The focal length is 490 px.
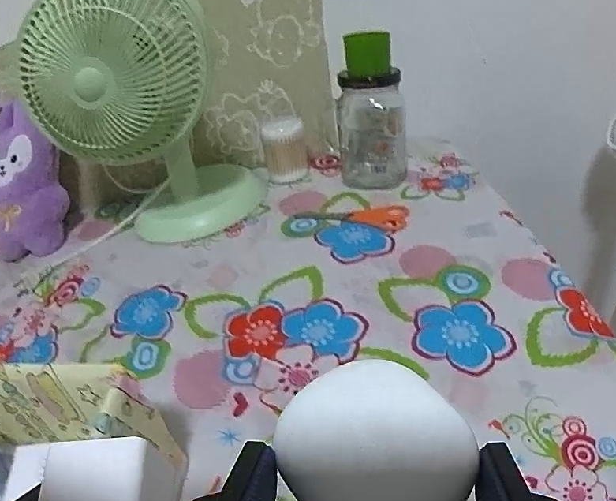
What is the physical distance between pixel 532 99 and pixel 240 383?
2.022ft

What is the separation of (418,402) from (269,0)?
60.3 cm

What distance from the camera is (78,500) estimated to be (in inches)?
4.43

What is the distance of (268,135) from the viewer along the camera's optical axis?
61.0 centimetres

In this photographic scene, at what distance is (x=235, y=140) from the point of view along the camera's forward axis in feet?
2.24

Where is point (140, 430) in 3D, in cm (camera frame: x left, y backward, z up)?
(9.6, -24.5, -9.5)

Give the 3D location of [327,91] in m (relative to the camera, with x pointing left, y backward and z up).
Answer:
(-0.022, -0.658, 0.223)

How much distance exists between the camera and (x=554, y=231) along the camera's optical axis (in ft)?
2.67

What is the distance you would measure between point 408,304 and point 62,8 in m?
0.43

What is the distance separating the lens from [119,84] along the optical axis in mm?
410

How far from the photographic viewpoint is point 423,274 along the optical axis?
432 millimetres

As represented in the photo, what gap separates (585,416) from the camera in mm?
276

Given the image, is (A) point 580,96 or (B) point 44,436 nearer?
(B) point 44,436

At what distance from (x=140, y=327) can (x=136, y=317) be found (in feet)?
0.06

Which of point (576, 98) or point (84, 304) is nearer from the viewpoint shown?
point (84, 304)

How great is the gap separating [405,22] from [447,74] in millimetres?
101

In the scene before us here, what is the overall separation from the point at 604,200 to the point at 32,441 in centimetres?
93.0

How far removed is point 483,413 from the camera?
0.30 meters

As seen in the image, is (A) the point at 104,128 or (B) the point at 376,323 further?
(A) the point at 104,128

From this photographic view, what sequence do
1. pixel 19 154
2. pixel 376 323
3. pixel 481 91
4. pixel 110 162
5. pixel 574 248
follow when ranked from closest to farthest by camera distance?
1. pixel 376 323
2. pixel 110 162
3. pixel 19 154
4. pixel 481 91
5. pixel 574 248

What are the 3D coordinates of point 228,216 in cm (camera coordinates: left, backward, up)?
(9.3, -56.3, 4.1)

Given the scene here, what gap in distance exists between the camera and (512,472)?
0.09m

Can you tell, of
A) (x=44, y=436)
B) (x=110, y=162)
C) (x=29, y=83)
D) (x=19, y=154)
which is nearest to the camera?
(x=44, y=436)
